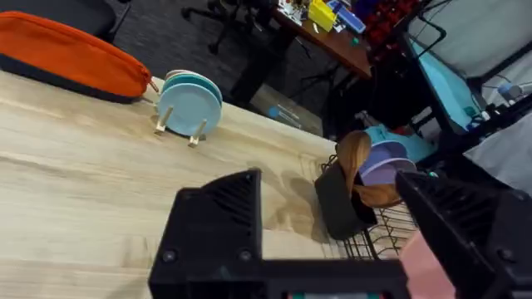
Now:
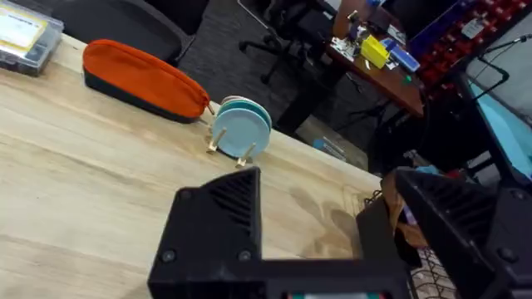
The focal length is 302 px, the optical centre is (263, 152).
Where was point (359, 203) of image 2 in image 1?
[316, 169]
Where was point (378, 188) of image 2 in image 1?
[333, 152]
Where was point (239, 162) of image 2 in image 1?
[192, 140]
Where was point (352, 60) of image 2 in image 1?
[301, 24]
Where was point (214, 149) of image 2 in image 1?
[162, 129]
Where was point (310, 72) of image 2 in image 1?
[259, 39]
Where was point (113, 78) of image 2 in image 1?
[31, 57]
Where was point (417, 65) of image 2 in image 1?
[363, 26]
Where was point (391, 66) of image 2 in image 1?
[338, 29]
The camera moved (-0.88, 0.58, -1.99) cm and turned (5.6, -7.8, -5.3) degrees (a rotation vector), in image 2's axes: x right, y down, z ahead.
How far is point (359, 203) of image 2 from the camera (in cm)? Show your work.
Same point in image 1: (316, 169)
Lens distortion: small
With the camera's turn undone = (316, 169) rotated by (-5.6, 7.8, 5.3) degrees = (357, 207)
Shift in y = 207 - 203 = 4 px, too small to triangulate
Depth by eye ≈ 77.5 cm
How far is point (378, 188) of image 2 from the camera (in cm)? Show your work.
Same point in image 1: (333, 152)
Lens distortion: small
With the camera's turn undone = (333, 152) rotated by (-5.6, 7.8, 5.3) degrees = (377, 191)
Shift in y = 191 - 188 = 3 px, too small to triangulate
Depth by eye ≈ 85.8 cm
